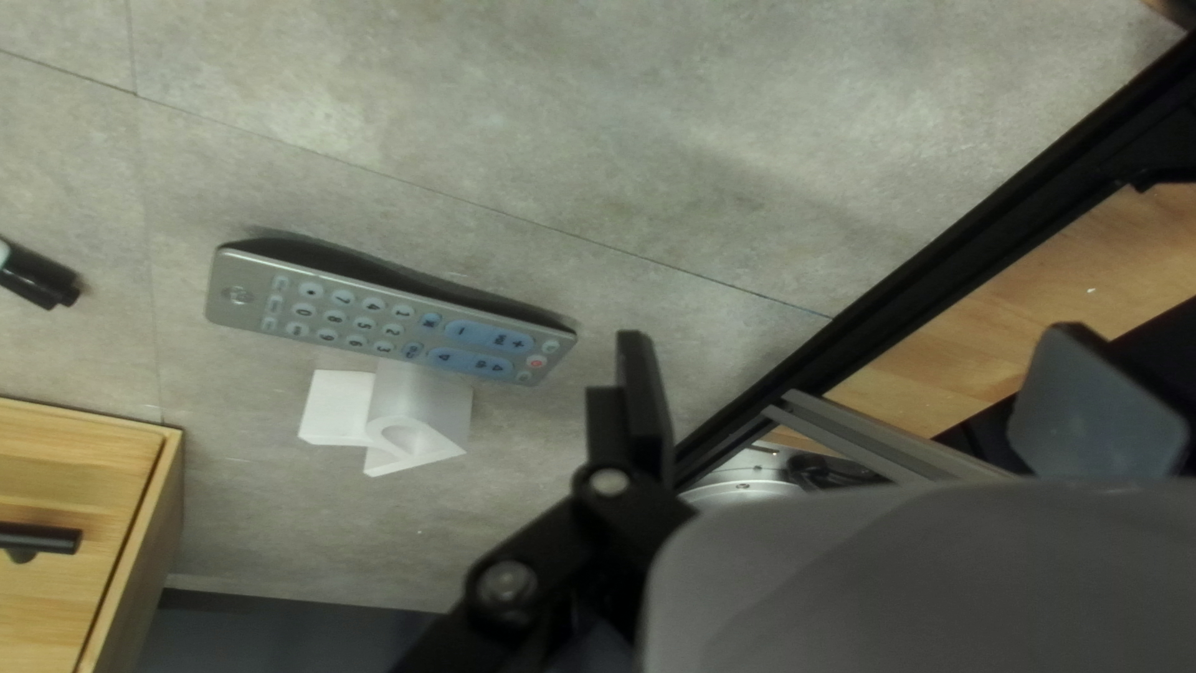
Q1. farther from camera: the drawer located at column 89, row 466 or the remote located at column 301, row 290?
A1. The drawer.

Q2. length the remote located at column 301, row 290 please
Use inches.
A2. 5.9 in.

